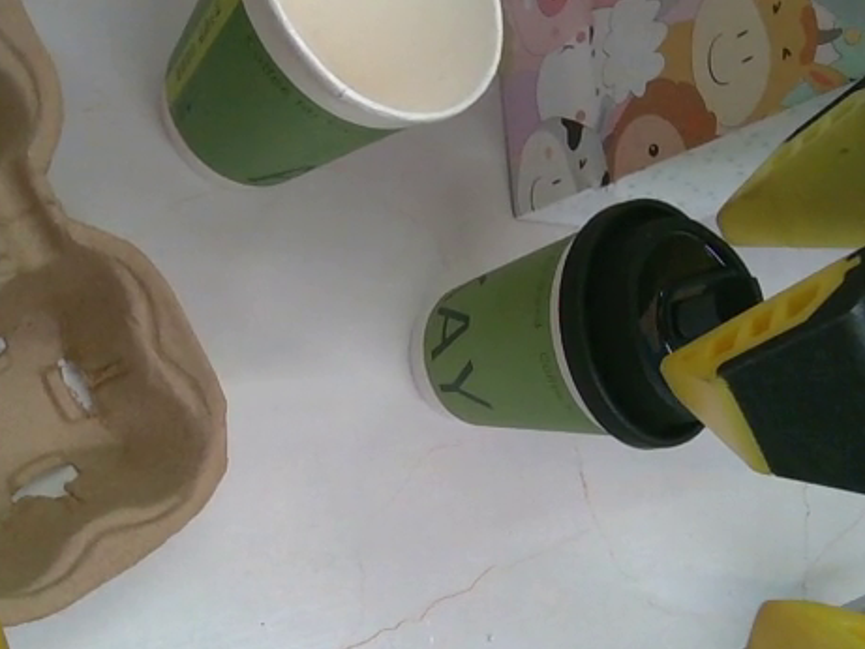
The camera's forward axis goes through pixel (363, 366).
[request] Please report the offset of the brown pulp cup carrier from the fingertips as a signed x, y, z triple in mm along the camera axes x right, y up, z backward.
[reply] (-118, 24, -146)
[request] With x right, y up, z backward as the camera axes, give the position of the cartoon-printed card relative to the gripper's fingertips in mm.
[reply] (125, 176, -214)
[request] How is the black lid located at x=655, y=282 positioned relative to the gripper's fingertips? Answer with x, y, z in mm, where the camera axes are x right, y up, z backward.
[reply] (96, 63, -152)
